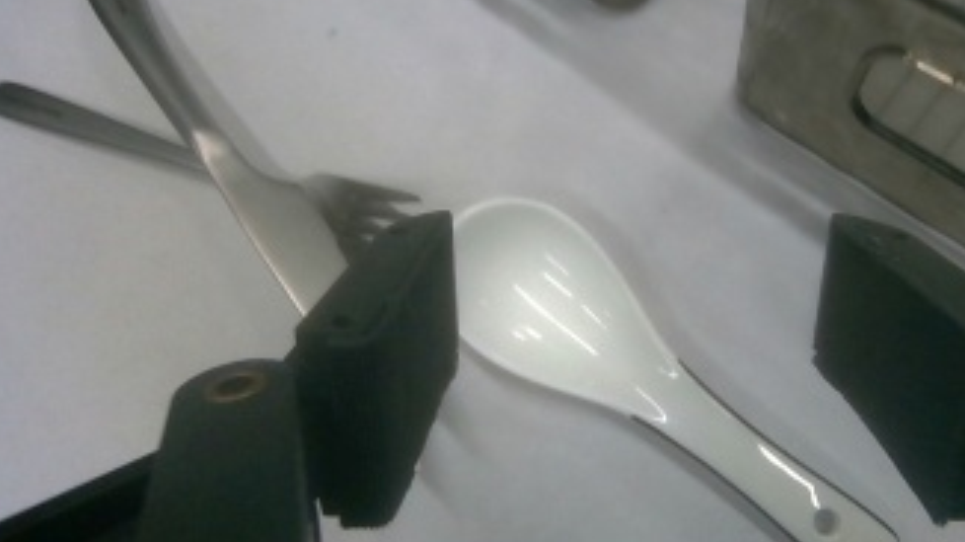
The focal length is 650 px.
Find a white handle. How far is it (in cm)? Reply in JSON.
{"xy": [830, 525], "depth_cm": 15.2}
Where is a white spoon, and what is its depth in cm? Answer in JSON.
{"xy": [552, 318], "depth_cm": 16.9}
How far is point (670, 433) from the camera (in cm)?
15.8
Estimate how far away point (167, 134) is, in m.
0.221
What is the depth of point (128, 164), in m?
0.219
